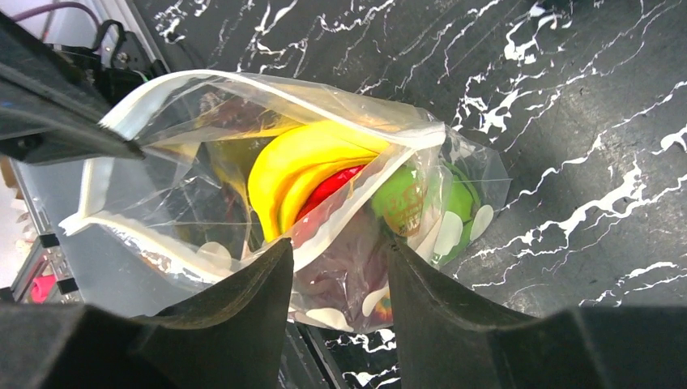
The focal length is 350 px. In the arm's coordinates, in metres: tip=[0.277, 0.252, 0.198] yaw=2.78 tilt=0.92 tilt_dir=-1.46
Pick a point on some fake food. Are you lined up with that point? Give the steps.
Fake food: at (300, 161)
Going straight down, the gripper lands at: (448, 203)
Error right in the image ≈ -0.088 m
Error up in the image ≈ 0.037 m
Image right, in the arm's axes = (cos(yaw), sin(yaw)) = (cos(2.78), sin(2.78)) = (-0.935, 0.354)
Image up, in the arm's axes = (-sin(yaw), cos(yaw)) = (-0.354, -0.935)
Move = error right × image right + error up × image up = -0.088 × (-0.935, 0.354) + 0.037 × (-0.354, -0.935) = (0.069, -0.066) m
New position = tip + move = (0.277, 0.252) + (0.069, -0.066) = (0.346, 0.186) m
Distance to move = √(0.069² + (-0.066)²) = 0.095 m
Lined up (within 0.02 m)? 0.095 ≥ 0.02, so no
